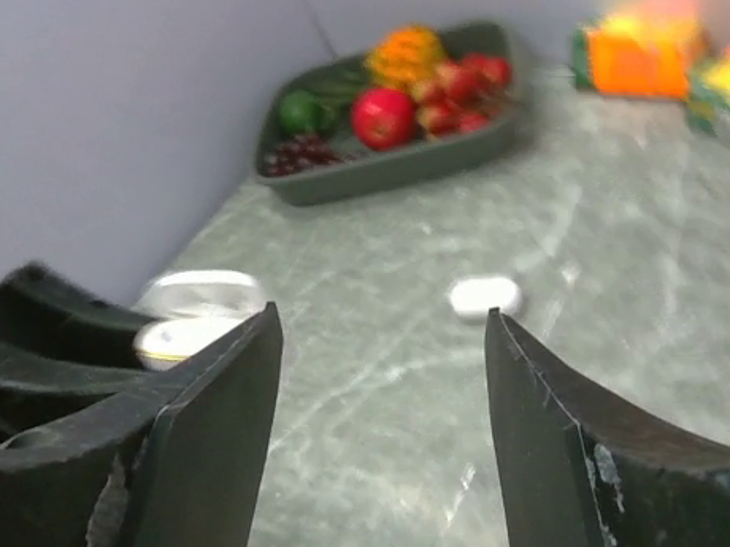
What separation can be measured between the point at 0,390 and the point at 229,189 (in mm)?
641

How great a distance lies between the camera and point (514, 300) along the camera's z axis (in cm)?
56.0

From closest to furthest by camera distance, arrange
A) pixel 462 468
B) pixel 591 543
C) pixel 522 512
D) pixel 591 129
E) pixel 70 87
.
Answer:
1. pixel 591 543
2. pixel 522 512
3. pixel 462 468
4. pixel 591 129
5. pixel 70 87

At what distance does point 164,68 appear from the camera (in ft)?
2.671

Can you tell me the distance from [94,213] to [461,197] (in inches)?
17.83

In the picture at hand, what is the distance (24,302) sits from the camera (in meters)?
0.290

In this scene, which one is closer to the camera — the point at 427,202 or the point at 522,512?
the point at 522,512

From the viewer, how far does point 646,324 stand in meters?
0.507

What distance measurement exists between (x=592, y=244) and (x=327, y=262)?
11.17 inches

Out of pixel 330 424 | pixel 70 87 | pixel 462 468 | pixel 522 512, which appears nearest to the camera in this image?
pixel 522 512

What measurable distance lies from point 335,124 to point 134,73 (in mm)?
261

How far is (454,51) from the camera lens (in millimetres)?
842

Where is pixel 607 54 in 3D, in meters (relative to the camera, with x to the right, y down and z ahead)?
(0.274, -0.248, 0.681)

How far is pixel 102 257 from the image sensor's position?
809 millimetres

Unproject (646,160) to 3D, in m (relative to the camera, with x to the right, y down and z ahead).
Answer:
(0.287, -0.115, 0.614)

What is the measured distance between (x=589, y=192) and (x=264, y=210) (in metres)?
0.402

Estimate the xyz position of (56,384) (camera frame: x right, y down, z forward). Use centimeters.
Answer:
(-12.3, 4.4, 25.7)

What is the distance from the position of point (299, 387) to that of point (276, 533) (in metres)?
0.134

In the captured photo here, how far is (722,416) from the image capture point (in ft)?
1.443

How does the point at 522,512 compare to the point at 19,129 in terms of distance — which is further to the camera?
the point at 19,129

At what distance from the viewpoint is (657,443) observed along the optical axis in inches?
2.85

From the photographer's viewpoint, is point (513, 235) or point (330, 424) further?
point (513, 235)

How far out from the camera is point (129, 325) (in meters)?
0.291
